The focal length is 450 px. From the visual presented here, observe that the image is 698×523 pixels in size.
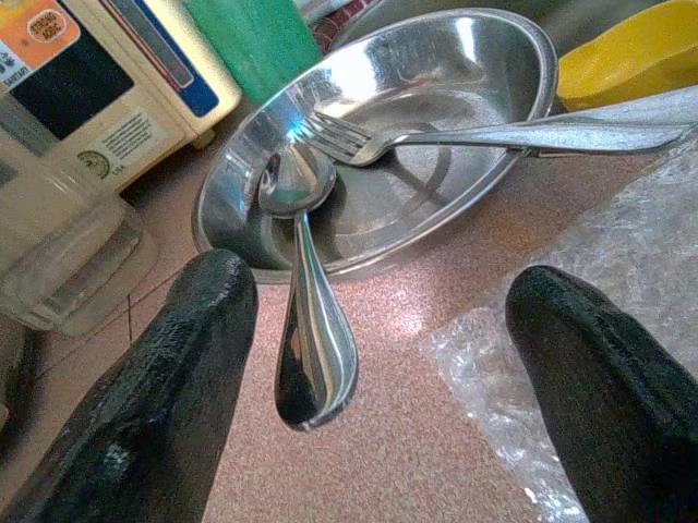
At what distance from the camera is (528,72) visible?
16.8 cm

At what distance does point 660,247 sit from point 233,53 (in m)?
0.259

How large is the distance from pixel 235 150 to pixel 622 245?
0.186m

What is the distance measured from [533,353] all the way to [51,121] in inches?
11.17

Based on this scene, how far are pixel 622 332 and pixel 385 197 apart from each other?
0.143 metres

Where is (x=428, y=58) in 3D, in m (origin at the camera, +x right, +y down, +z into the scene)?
(0.040, -0.108, 0.227)

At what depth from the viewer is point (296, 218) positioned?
192 millimetres

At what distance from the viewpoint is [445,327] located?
13.7 centimetres

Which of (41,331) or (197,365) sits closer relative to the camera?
(197,365)

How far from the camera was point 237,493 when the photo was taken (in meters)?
0.145

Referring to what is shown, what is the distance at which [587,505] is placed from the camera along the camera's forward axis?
7.3cm

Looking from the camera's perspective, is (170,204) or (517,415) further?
(170,204)

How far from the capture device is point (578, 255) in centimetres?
12.3

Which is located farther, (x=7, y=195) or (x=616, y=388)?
(x=7, y=195)

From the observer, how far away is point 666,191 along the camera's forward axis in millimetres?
122

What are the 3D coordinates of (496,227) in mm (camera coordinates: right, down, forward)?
(54, -14, 163)

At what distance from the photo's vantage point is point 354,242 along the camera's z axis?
193mm

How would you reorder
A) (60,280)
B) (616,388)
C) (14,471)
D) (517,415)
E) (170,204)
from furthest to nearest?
1. (170,204)
2. (60,280)
3. (14,471)
4. (517,415)
5. (616,388)

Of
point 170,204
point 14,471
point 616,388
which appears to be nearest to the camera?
point 616,388

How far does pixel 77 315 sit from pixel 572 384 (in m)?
0.253

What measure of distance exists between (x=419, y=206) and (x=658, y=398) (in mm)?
138

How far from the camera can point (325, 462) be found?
0.452ft

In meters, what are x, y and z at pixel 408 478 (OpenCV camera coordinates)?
(0.016, 0.060, 0.123)
